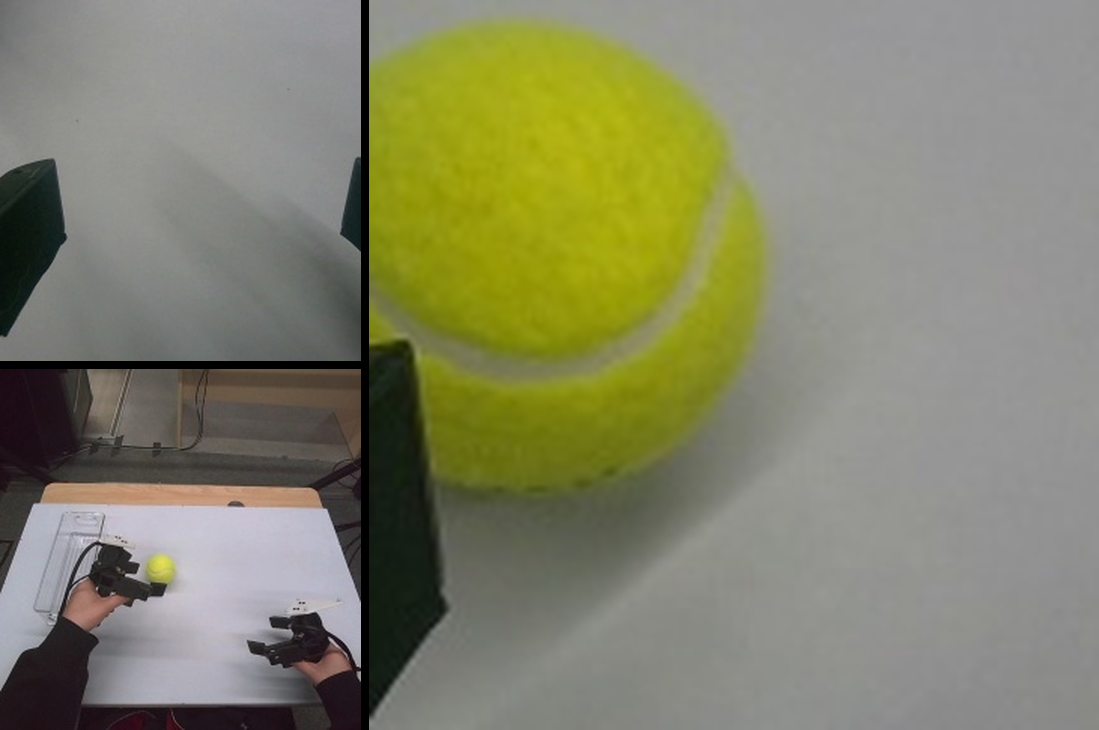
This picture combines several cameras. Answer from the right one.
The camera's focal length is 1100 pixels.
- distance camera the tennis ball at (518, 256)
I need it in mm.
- 131 millimetres
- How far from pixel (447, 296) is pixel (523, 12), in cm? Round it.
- 11 centimetres
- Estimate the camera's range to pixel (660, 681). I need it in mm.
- 173 millimetres
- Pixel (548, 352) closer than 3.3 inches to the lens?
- nope
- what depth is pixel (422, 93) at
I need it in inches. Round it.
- 5 inches
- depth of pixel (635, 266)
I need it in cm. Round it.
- 13 centimetres
